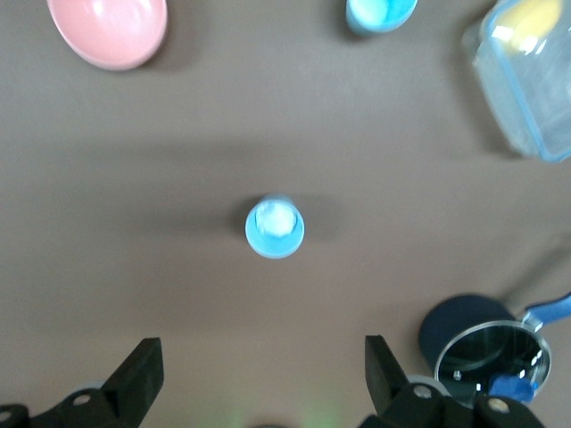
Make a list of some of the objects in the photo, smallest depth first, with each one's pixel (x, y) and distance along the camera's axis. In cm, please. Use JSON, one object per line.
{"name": "yellow object", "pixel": [522, 27], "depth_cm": 38.7}
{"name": "clear plastic container", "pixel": [522, 59], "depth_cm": 39.8}
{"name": "pink bowl", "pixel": [111, 35], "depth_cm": 44.1}
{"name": "small blue cup", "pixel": [275, 227], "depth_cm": 50.1}

